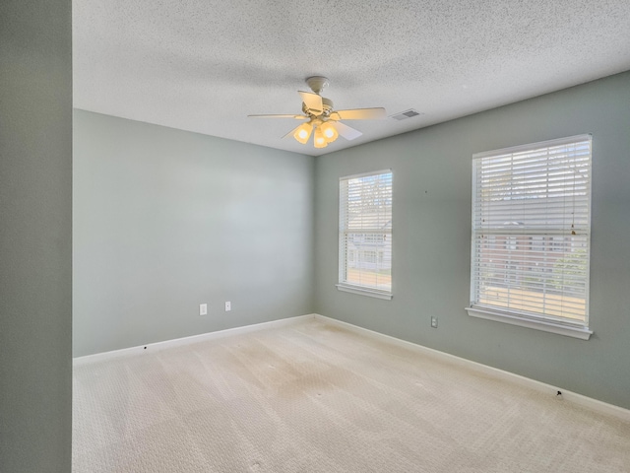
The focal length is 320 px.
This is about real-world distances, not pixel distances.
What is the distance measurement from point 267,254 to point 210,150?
62.4 inches

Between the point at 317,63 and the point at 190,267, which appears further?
the point at 190,267

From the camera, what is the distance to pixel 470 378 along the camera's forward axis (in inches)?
117

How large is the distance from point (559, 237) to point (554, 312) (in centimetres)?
64

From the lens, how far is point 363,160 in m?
4.30

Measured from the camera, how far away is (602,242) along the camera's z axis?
7.96 feet

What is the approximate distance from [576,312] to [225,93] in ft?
11.3

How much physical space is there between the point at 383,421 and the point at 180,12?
9.52ft

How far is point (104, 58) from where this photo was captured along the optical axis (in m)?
2.19

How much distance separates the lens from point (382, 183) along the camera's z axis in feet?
13.5

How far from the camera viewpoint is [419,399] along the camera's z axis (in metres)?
2.58

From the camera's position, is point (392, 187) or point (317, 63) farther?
point (392, 187)

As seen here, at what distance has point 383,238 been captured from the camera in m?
4.12

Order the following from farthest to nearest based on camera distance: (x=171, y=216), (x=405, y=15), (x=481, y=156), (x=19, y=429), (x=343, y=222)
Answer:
(x=343, y=222) > (x=171, y=216) > (x=481, y=156) > (x=405, y=15) > (x=19, y=429)

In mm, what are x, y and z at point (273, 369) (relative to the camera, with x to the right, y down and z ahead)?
(-416, 1316, 3137)

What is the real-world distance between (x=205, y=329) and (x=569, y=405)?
12.1 feet

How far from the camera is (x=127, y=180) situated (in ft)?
11.2

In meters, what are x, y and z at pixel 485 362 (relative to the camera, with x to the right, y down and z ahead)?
(1.67, 1.23, 3.09)

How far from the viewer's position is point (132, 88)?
8.68ft

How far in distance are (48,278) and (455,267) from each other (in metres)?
3.29

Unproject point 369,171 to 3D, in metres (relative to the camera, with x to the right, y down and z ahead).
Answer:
(0.73, -0.86, 4.21)

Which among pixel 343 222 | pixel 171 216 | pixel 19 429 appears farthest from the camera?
pixel 343 222

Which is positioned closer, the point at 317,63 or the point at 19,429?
the point at 19,429
